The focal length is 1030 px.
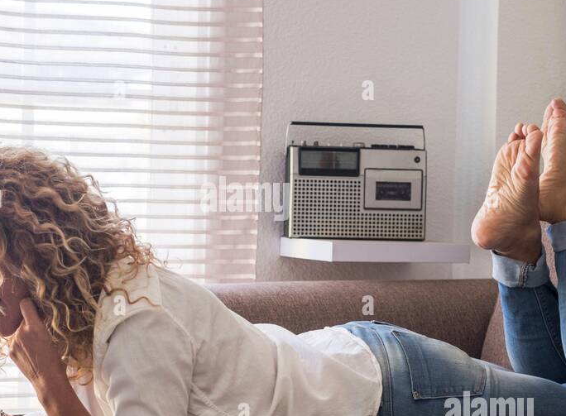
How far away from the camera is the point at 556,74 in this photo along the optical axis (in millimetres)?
2816

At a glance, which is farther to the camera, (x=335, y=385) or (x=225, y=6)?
(x=225, y=6)

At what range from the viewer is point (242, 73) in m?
2.67

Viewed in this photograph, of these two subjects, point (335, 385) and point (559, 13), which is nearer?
point (335, 385)

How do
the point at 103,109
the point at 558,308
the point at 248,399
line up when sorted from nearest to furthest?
the point at 248,399 < the point at 558,308 < the point at 103,109

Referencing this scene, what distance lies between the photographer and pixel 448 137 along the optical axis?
9.39ft

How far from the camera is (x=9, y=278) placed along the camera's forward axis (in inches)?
58.3

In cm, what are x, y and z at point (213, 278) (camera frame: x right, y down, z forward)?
(-18, 18, 264)

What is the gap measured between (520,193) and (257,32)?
3.53 ft

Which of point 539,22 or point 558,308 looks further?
point 539,22

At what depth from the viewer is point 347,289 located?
219 cm

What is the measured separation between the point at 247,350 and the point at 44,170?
41cm

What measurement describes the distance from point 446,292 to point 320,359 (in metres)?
0.67

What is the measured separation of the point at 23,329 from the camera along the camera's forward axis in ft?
4.85

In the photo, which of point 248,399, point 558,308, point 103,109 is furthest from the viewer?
point 103,109

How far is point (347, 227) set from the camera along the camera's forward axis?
259 cm

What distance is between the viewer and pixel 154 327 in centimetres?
147

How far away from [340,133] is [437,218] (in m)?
0.39

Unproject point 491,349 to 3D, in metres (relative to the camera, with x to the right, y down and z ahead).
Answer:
(0.44, 0.30, 2.16)

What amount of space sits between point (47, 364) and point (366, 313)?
854 mm

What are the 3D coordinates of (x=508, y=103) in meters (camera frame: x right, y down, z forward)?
(0.60, -0.28, 2.76)

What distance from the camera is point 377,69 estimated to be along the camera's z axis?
2.78 metres

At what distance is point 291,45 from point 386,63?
0.91ft
